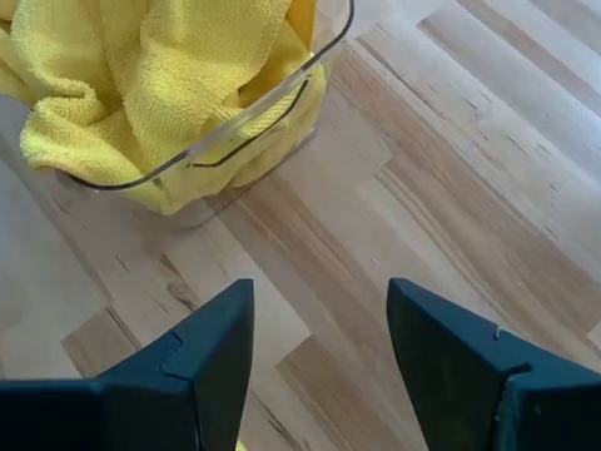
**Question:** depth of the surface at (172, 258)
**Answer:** 27.8 cm

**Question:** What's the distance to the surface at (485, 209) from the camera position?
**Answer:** 28.8 cm

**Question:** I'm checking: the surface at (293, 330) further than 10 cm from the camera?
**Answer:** yes

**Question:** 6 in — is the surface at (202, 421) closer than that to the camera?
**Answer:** yes

